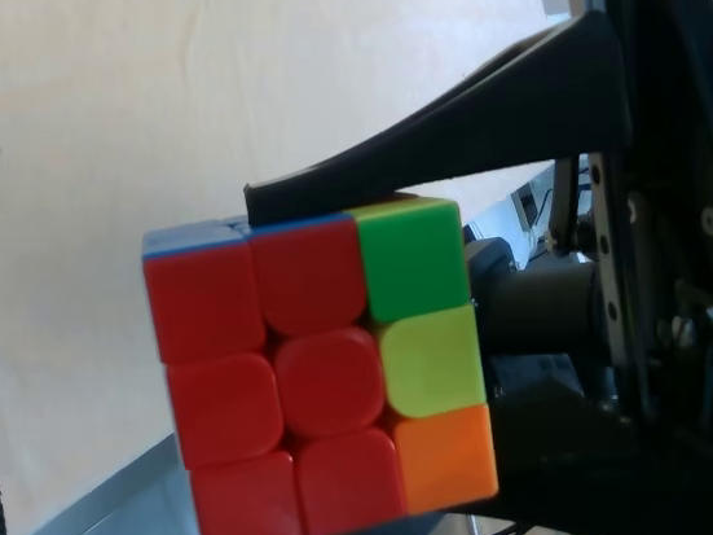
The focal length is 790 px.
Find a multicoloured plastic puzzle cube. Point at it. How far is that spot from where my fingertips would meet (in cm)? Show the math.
Where the fingertips would meet: pixel (326, 489), depth ≈ 12.0 cm
Multicoloured plastic puzzle cube: pixel (317, 340), depth ≈ 13.6 cm
Forward = object depth - fingertip depth = 13.6 - 12.0 = 1.6 cm
Right of the fingertips ≈ -0.1 cm
Down from the fingertips ≈ -2.2 cm
Total distance = √(forward² + right² + down²) = √(1.6² + (-0.1)² + (-2.2)²) = 2.7 cm
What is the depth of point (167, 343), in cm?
13.3
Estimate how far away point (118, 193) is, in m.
0.428
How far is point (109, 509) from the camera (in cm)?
58.6
